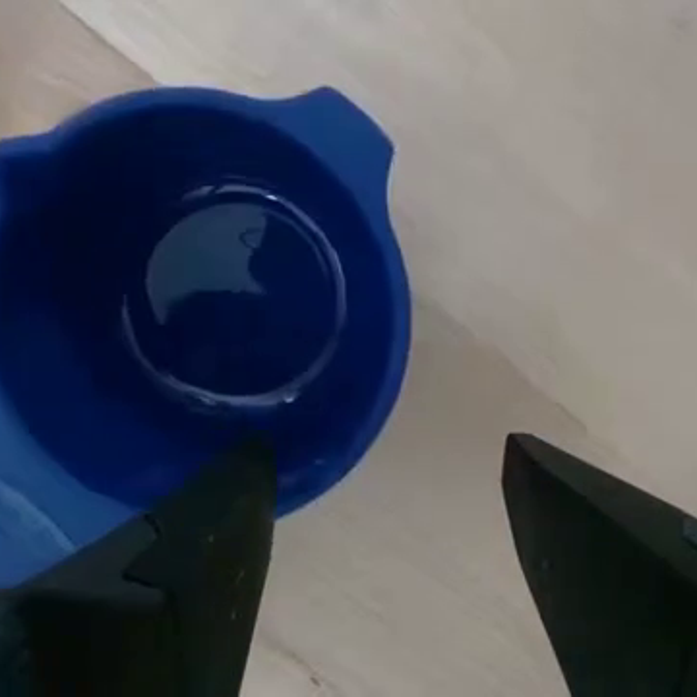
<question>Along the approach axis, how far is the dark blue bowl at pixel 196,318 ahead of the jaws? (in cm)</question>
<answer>4.9 cm</answer>
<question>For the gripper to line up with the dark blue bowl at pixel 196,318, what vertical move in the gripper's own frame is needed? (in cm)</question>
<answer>0.9 cm up</answer>
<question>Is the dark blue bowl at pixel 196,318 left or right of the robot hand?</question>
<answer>Left</answer>
